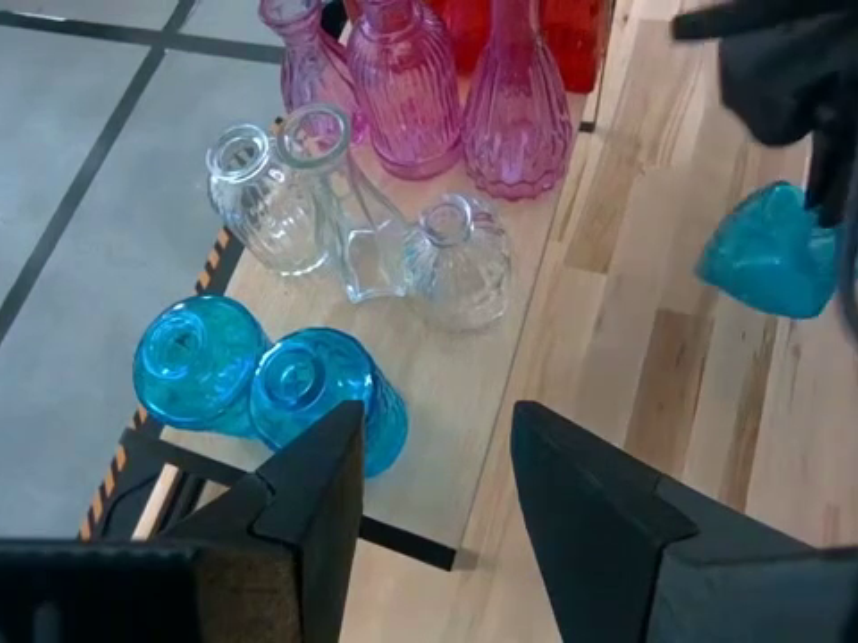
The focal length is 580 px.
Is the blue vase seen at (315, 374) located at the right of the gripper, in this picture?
No

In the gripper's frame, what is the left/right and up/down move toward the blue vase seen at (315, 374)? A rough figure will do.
2 in to the left / 2 in down

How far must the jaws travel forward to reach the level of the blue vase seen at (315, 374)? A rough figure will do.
5 in

